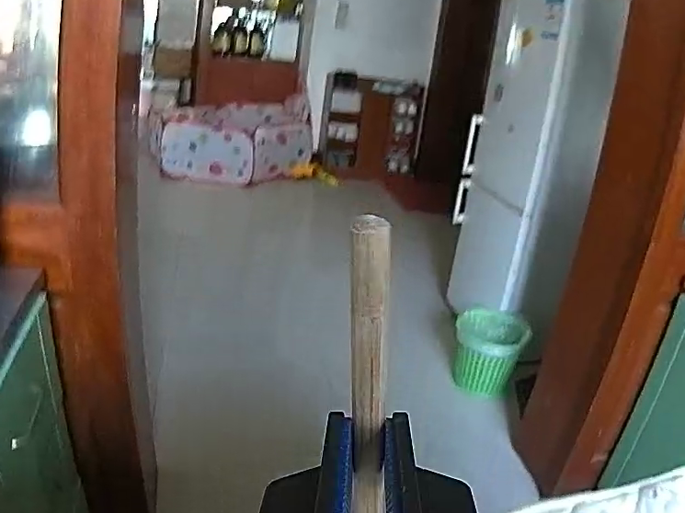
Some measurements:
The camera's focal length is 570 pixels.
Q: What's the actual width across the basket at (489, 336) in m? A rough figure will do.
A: 0.2 meters
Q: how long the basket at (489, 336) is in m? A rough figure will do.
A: 0.3 meters
